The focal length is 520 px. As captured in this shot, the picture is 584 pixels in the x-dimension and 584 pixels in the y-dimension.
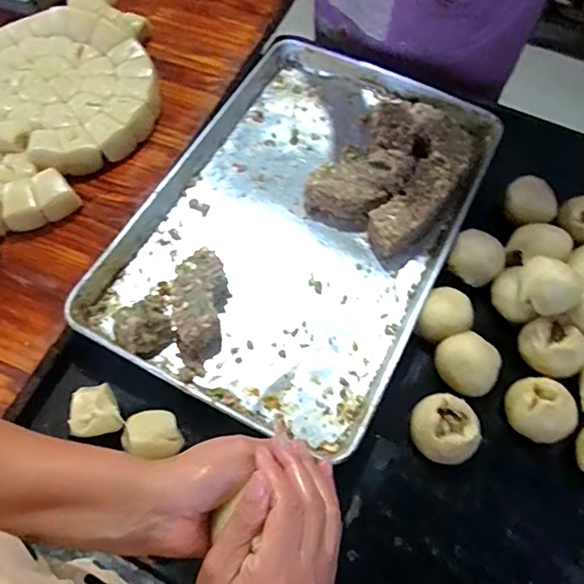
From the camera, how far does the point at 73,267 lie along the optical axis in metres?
0.697

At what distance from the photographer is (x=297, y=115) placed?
87.4cm

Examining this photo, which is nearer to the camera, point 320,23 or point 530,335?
point 530,335

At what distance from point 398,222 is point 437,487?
1.130 ft

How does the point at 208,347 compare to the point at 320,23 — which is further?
the point at 320,23

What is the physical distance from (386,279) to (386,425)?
209mm

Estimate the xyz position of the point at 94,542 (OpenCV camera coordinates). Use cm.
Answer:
(-12.1, 15.4, 31.7)

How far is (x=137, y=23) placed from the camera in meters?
0.891

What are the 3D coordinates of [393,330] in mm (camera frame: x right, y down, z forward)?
(136, 51, 691)

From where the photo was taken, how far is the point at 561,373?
63.7 centimetres

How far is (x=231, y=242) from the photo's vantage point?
76.3 centimetres

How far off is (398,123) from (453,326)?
342mm

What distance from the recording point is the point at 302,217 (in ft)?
2.536

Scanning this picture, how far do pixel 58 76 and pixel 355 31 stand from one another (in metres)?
0.512

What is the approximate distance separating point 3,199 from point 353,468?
22.73 inches

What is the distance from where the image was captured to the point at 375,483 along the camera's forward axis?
0.605 metres

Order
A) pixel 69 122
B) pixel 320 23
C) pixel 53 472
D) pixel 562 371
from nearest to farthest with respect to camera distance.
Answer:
pixel 53 472 < pixel 562 371 < pixel 69 122 < pixel 320 23

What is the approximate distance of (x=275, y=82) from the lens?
899mm

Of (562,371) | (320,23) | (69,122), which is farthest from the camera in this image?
(320,23)

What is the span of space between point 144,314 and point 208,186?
0.805ft

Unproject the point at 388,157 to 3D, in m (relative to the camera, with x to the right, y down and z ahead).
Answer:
(0.143, -0.199, 0.766)

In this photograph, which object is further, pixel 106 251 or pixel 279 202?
pixel 279 202

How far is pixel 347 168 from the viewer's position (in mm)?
756
